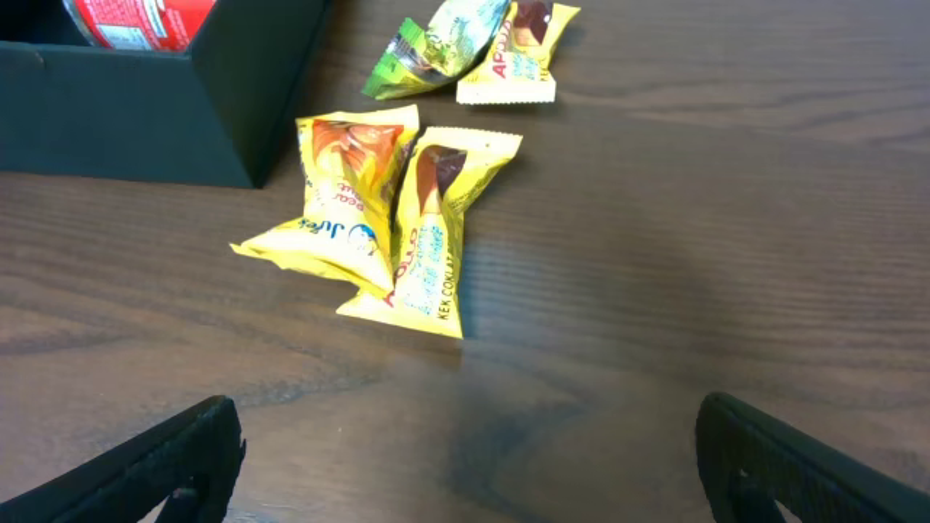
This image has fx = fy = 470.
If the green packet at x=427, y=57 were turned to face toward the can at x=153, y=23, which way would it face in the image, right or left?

Left.

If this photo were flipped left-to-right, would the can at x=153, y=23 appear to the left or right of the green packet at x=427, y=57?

Right.

